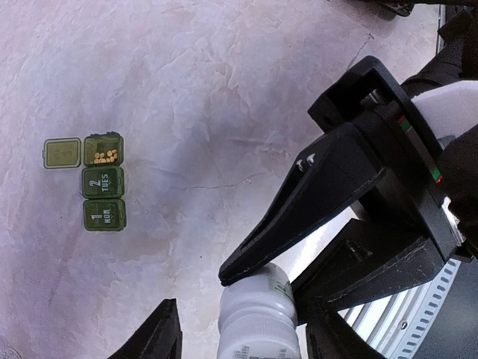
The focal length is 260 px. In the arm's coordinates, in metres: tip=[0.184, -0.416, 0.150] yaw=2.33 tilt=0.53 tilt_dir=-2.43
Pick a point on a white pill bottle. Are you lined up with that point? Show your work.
White pill bottle: pixel (258, 315)
Where the gripper would land: (242, 310)
Error right in the image ≈ 0.005 m
Error up in the image ≈ 0.008 m
Image right, in the arm's axes = (cos(yaw), sin(yaw)) = (cos(2.33), sin(2.33)) = (-0.688, 0.725)
Image up, in the arm's axes = (-sin(yaw), cos(yaw)) = (-0.725, -0.688)
Move = error right × image right + error up × image up = 0.005 × (-0.688, 0.725) + 0.008 × (-0.725, -0.688) = (-0.009, -0.002) m
Goal = tip + move = (0.184, -0.416) + (-0.009, -0.002) = (0.175, -0.418) m
Distance to move = √((-0.009)² + (-0.002)²) = 0.009 m
Lined up (within 0.02 m)? 0.009 < 0.02, so yes
